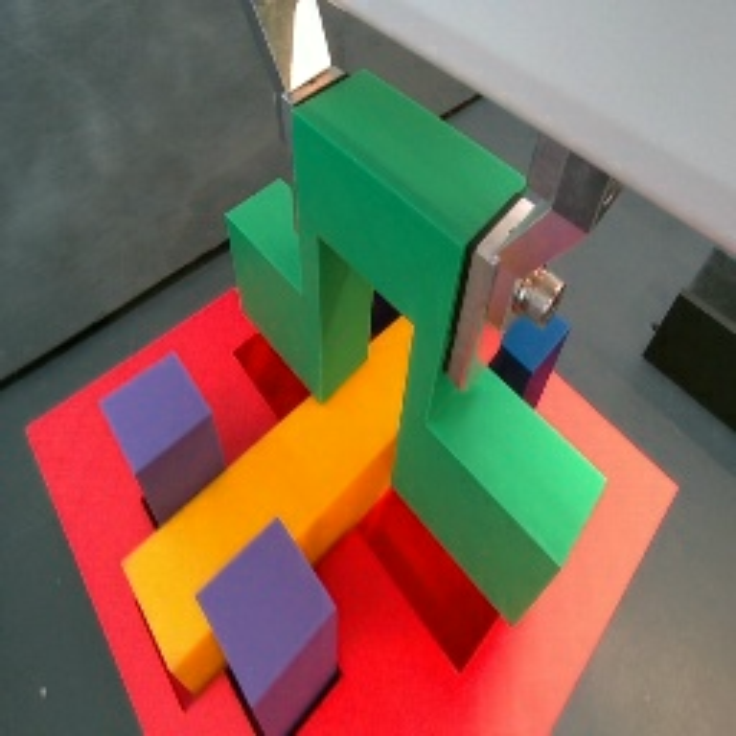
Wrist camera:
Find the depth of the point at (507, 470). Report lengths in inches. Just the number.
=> 5.6
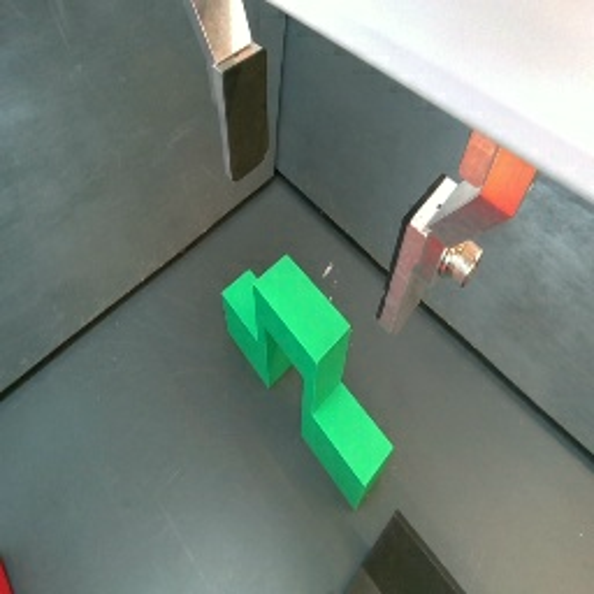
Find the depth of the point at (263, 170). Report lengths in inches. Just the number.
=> 16.9
